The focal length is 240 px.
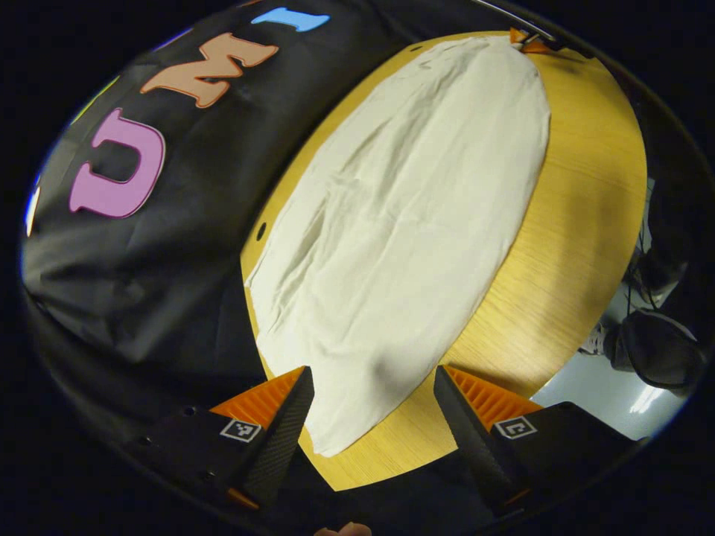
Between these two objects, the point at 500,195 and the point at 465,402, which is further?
the point at 500,195

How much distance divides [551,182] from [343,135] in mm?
381

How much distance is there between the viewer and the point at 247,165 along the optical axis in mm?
580

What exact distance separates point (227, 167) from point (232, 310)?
19.87 inches

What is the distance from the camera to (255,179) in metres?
0.622

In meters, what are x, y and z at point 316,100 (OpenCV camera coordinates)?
(-0.139, -0.592, 0.562)

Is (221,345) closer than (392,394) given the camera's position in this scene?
No

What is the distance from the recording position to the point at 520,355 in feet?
0.323

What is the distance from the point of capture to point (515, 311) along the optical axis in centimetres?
11.0

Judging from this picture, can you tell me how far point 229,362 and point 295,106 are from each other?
3.219ft

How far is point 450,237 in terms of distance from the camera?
6.13 inches

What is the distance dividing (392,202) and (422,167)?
0.151 feet

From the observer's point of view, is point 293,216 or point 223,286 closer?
point 293,216

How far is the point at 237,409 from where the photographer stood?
8.2 centimetres

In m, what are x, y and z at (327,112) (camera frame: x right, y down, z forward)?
(-0.105, -0.557, 0.601)

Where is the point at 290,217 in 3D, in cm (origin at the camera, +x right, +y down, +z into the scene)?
(-12.3, -10.4, 41.6)

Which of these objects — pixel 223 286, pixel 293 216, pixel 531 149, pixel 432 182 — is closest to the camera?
pixel 531 149

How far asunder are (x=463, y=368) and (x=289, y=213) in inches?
16.17

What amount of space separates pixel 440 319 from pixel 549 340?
0.235 ft

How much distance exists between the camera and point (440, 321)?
143mm

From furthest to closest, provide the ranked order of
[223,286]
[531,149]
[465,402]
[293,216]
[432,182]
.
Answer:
[223,286]
[293,216]
[432,182]
[531,149]
[465,402]

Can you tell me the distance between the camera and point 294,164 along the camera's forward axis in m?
0.584

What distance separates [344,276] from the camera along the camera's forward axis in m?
0.230
